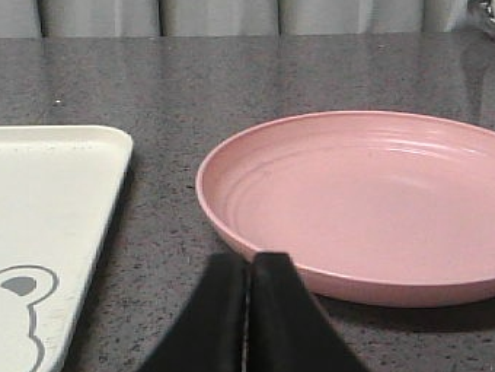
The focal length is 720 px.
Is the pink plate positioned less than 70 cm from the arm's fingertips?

yes

